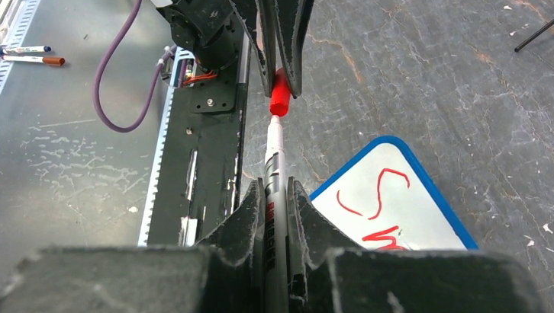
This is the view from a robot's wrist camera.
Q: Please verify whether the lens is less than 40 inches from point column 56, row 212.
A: yep
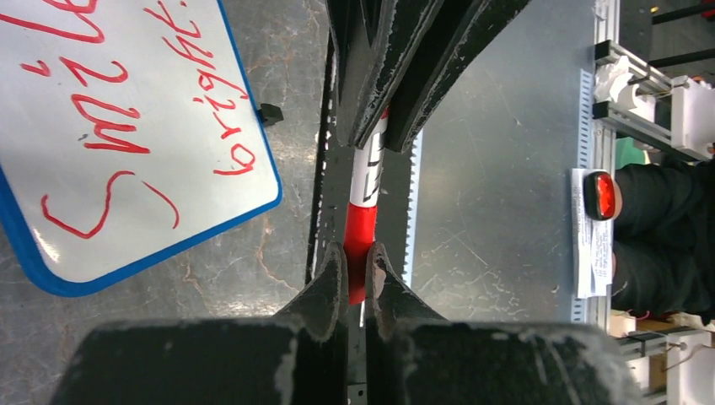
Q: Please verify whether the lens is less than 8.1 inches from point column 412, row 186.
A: nope
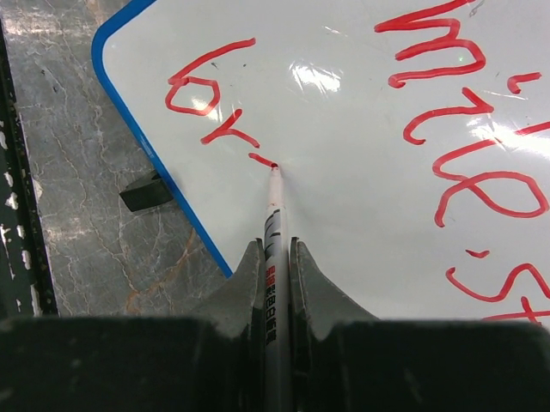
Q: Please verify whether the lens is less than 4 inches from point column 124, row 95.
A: nope
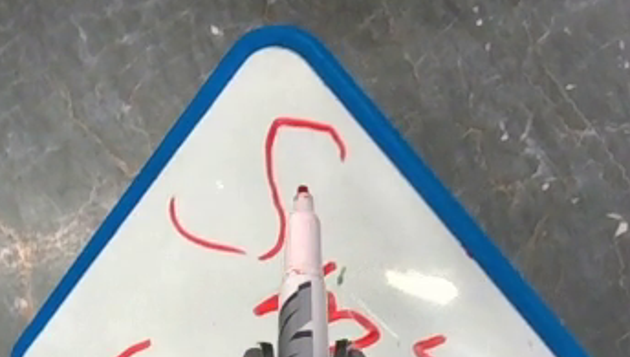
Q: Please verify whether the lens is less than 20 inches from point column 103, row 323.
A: yep
